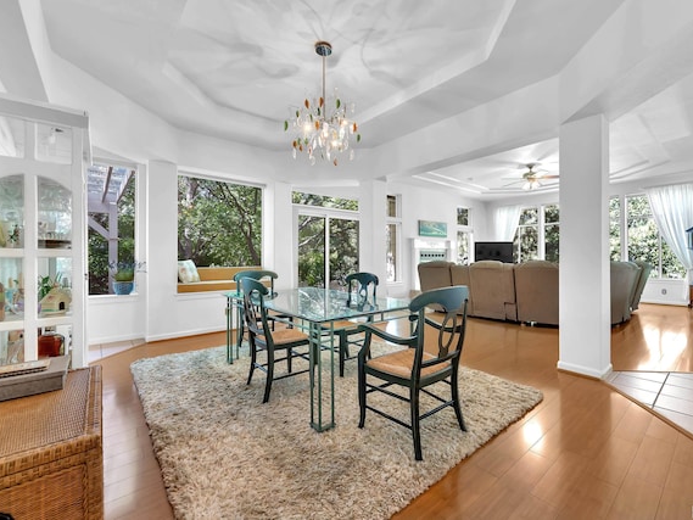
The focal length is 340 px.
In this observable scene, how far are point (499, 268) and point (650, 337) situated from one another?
197 centimetres

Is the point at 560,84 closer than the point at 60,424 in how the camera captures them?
No

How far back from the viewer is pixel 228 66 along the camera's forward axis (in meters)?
3.18

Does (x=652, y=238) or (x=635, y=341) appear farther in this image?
(x=652, y=238)

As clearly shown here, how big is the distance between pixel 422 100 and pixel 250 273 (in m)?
2.66

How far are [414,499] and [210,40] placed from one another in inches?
135

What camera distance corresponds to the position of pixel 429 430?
2065 mm

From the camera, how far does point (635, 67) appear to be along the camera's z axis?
2195mm

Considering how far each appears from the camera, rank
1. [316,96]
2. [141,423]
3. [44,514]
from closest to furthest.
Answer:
[44,514]
[141,423]
[316,96]

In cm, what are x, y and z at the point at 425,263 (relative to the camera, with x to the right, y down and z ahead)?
(149, 7, 633)

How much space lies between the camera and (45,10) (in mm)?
2337

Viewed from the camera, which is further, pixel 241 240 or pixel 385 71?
pixel 241 240

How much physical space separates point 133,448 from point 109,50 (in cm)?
299

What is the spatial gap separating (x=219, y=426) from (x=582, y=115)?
3.74m

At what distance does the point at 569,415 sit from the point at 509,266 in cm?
311

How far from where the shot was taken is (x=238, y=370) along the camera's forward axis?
124 inches

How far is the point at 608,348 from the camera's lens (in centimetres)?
303

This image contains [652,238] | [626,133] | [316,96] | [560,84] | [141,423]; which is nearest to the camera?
[141,423]

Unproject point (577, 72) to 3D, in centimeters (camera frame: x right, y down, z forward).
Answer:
(192, -156, 277)

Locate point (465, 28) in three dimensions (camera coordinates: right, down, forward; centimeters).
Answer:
(94, -182, 264)

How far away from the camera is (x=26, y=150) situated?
1.70 metres

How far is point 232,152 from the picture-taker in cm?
501

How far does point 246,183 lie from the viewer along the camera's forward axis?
5456 mm
